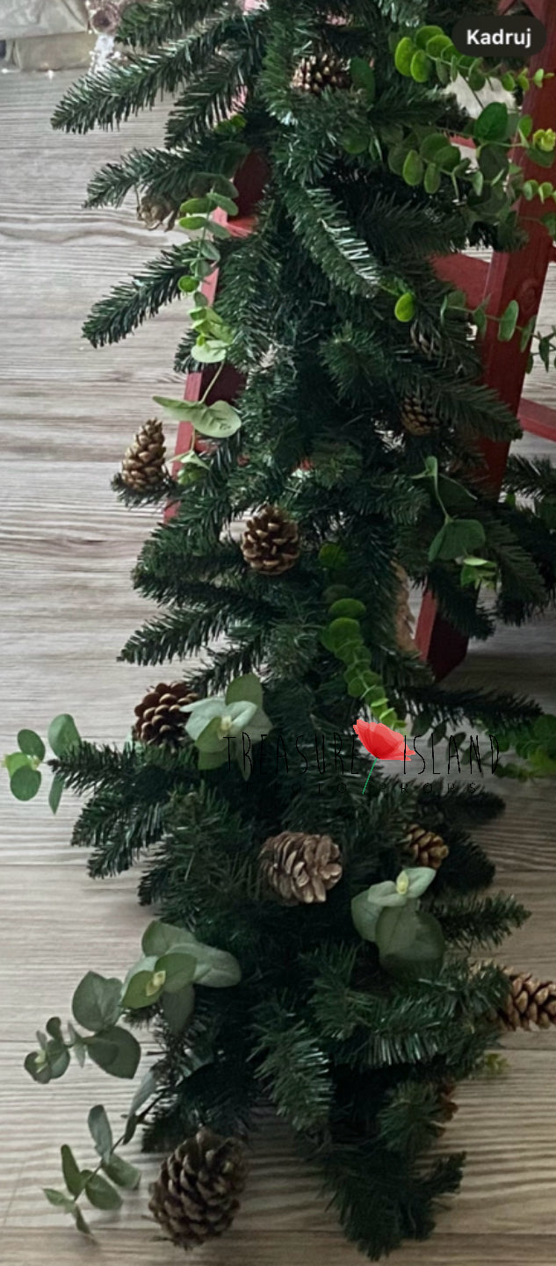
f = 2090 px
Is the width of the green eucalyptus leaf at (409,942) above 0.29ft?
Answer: No
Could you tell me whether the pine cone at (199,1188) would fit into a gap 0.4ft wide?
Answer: Yes
